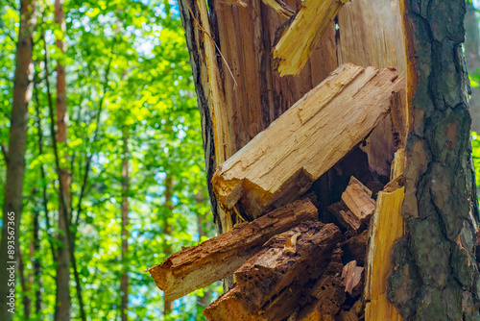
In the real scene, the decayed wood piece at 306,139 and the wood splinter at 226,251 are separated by 198 millimetres, point to point.
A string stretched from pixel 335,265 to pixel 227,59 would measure 365 millimetres.
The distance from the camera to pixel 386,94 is 722 millimetres.
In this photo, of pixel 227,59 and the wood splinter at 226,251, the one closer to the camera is the wood splinter at 226,251.
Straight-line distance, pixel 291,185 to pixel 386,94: 206 millimetres.
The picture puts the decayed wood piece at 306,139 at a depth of 691 millimetres.
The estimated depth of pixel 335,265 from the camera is 626 millimetres.
